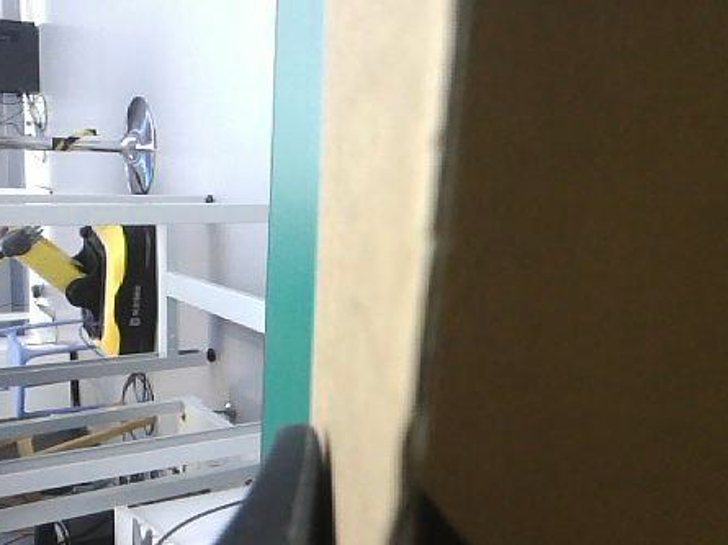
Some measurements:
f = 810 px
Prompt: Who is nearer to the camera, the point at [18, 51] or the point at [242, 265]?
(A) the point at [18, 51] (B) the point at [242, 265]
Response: B

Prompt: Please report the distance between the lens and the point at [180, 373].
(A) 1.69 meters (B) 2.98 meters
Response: B

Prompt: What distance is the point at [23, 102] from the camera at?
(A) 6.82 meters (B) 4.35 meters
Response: B

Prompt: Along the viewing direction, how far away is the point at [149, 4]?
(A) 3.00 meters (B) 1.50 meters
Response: A

